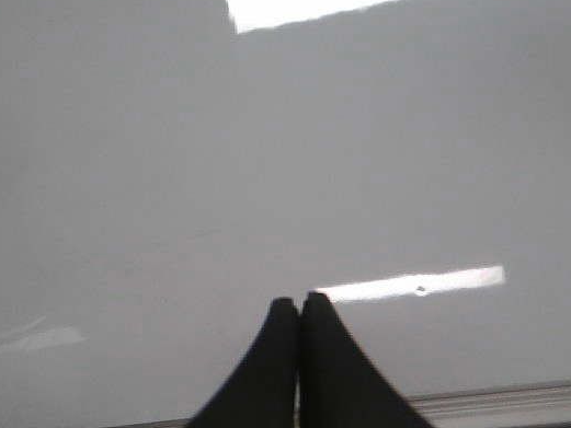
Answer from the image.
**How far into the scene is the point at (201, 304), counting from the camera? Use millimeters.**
281mm.

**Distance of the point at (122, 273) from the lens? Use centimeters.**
Roughly 29.2cm.

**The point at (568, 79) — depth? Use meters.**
Approximately 0.258m.

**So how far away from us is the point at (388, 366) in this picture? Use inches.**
Estimated at 10.2in.

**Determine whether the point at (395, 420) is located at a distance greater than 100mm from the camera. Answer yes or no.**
No

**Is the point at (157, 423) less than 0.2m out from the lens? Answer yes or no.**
No

